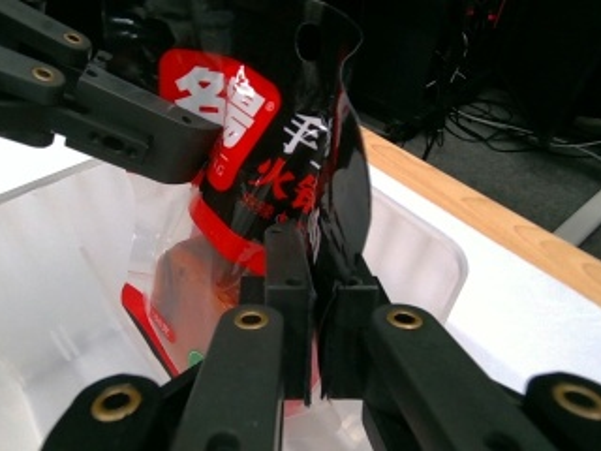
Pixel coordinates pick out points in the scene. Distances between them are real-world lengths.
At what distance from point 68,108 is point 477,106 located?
1846 mm

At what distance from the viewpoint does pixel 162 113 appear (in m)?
0.10

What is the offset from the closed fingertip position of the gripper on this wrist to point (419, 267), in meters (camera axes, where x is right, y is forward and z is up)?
(0.042, 0.038, -0.009)

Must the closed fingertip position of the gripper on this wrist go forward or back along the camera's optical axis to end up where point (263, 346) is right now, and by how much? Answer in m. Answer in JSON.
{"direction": "back", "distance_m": 0.054}

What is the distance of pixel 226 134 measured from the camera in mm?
112

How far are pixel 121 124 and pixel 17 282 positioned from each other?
0.10m

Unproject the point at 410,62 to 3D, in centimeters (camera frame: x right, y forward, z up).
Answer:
(36.6, 139.9, 54.6)

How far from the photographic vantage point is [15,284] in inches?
6.13

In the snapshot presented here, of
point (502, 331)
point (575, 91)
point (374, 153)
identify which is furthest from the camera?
point (575, 91)

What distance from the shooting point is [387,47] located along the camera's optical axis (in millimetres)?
1415

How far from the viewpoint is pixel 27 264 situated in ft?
0.51

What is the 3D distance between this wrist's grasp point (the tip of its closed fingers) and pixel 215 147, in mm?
38

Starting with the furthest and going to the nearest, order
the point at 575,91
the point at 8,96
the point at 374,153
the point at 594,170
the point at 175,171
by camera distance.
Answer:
the point at 594,170 > the point at 575,91 > the point at 374,153 > the point at 175,171 > the point at 8,96

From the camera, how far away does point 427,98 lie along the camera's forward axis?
4.868 ft

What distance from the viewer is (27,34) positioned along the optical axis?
103 mm

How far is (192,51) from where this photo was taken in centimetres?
10.6

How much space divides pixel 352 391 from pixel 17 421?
17.1 cm

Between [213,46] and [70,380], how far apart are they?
168 millimetres

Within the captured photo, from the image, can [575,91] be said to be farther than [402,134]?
No

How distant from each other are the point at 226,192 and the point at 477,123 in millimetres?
1710

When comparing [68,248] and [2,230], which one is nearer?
[2,230]

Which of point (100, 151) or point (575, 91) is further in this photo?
point (575, 91)

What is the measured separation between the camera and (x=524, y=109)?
1.55 m

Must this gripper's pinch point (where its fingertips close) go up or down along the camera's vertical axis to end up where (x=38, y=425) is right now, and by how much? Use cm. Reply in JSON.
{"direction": "down", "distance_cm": 8.2}

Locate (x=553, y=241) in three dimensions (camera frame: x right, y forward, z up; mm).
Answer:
(180, 306, -11)

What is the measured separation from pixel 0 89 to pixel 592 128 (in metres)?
1.90

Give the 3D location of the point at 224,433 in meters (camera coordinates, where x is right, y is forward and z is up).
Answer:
(-0.008, 0.043, -0.022)
